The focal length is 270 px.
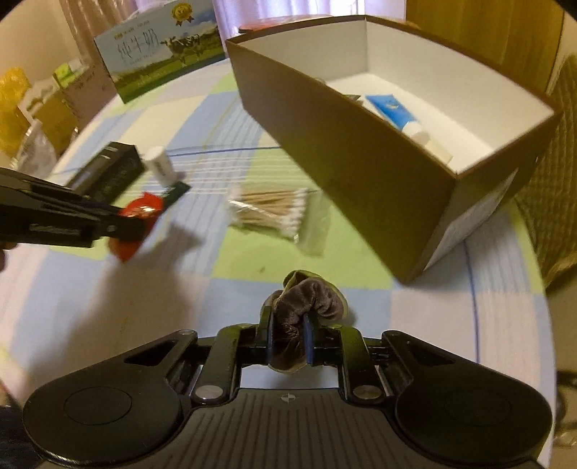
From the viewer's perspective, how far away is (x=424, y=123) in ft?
0.987

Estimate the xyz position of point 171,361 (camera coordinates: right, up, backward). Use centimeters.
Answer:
(-3.3, -3.1, -6.7)

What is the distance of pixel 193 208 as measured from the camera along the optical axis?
27.3 centimetres

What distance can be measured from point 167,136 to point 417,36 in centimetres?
40.3

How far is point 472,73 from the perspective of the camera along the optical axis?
0.219m

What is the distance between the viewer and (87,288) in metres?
0.236

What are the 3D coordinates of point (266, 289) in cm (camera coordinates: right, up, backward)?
(-1.7, -3.0, -21.2)

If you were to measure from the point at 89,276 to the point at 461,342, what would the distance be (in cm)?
36.5

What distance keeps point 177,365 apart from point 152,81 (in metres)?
0.666

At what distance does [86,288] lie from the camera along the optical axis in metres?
0.236

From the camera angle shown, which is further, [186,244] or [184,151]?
[184,151]

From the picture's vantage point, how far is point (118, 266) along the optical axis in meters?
0.246

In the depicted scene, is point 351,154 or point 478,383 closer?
point 478,383

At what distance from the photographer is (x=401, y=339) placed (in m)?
0.081

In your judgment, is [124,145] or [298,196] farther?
[124,145]

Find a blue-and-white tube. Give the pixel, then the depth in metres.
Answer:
[396, 112], 0.296 metres

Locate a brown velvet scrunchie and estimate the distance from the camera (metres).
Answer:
[307, 303], 0.115 metres

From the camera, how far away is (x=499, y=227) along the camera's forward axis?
21.0cm

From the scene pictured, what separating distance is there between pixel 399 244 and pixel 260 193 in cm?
13.2
